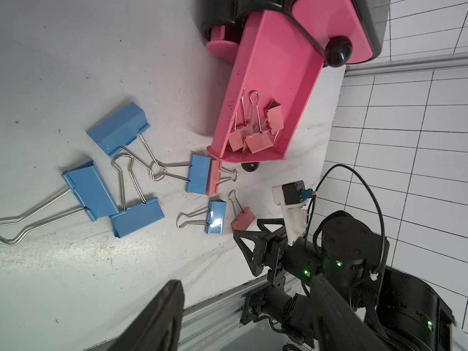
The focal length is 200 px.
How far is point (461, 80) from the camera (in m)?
0.614
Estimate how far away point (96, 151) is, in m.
0.198
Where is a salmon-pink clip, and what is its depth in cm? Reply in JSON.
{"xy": [244, 219], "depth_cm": 40.3}
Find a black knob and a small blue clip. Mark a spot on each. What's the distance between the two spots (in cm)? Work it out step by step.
Black knob: at (339, 47), depth ≈ 22.5 cm
Small blue clip: at (114, 133), depth ≈ 19.4 cm
Gap in the image plane ≈ 25.1 cm
Depth gap = 22.5 − 19.4 = 3.1 cm
Total distance = √(gap in the image plane² + depth gap²) = √(25.1² + 3.1²) = 25.3 cm
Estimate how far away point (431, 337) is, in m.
0.220
